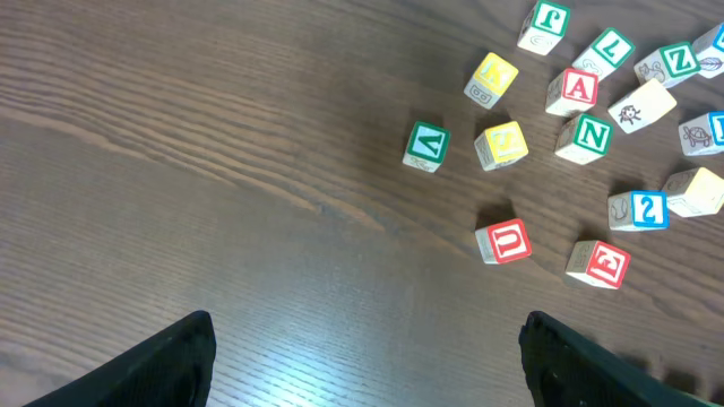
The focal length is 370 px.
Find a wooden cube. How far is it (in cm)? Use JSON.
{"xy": [546, 20], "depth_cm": 32.1}
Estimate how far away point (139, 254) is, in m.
0.313
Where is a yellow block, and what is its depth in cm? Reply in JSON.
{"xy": [496, 74], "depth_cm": 31.1}
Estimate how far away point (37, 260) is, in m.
0.311
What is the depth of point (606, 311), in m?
0.313
